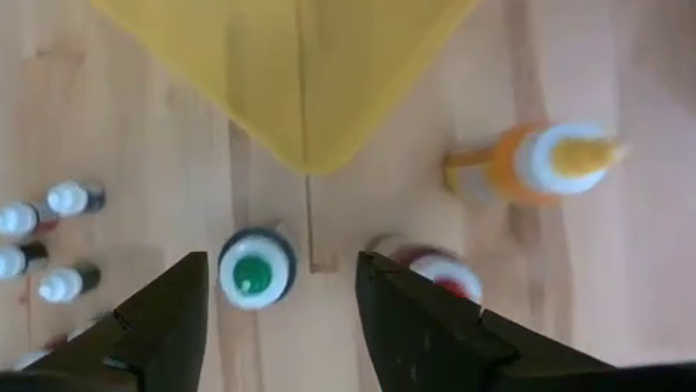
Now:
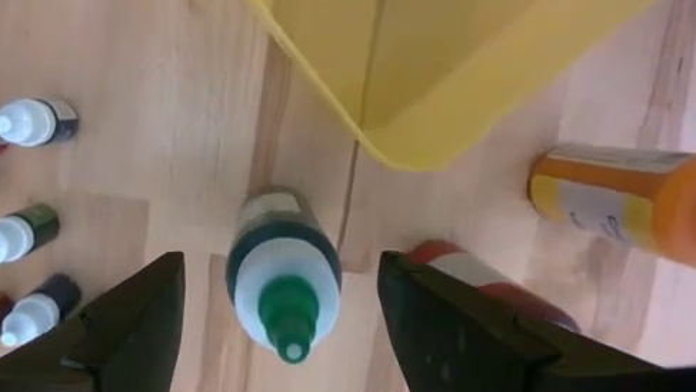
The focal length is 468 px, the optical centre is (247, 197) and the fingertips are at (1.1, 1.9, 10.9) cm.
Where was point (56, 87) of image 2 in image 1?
[87, 173]
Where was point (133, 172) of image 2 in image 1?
[148, 226]
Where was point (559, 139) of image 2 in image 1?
[458, 139]
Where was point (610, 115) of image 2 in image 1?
[491, 113]
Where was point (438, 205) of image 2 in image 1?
[382, 209]
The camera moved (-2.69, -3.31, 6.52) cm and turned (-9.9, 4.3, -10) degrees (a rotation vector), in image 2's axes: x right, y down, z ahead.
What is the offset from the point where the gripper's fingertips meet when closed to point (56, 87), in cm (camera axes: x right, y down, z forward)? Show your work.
In image 1: (87, 173)
Lens distortion: small
With the camera's turn undone = (87, 173) rotated by (9.9, -4.3, 10) degrees = (56, 56)
Shift in y = 56 - 87 = -31 px
Pixels from centre = 56 - 197 = -141 px
Depth = (focal length * move down - pixels from centre * move ahead) / shift = (468 * (-3.31) - (-141) * 6.52) / (-31) = (-1549.08 - (-919.32)) / (-31) = -629.76 / (-31) = 20.3 cm
Right of the camera = (x - centre x) * depth / focal length = (56 - 247) * 20.3 / 468 = -8.3 cm
Down from the camera = (y - centre y) * depth / focal length = (87 - 197) * 20.3 / 468 = -4.8 cm
Offset = (right, down, depth) - fingertips = (-8.3, -4.8, 20.3) - (1.1, 1.9, 10.9) = (-9.4, -6.7, 9.4) cm
Would closing now pinch that exact spot? no
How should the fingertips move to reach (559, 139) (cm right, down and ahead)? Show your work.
In image 1: (458, 139)
Lens distortion: small
With the camera's turn undone = (458, 139) rotated by (9.9, -4.3, 10) degrees = (436, 93)
Shift in x = 436 - 559 = -123 px
Pixels from centre = 436 - 247 = 189 px
Depth = (focal length * move right - pixels from centre * move ahead) / shift = (468 * (-2.69) - 189 * 6.52) / (-123) = (-1258.92 - 1232.28) / (-123) = -2491.2 / (-123) = 20.3 cm
Right of the camera: about 13.8 cm
Down from the camera: about -2.6 cm
Offset = (right, down, depth) - fingertips = (13.8, -2.6, 20.3) - (1.1, 1.9, 10.9) = (12.7, -4.5, 9.4) cm
Would closing now pinch that exact spot? no
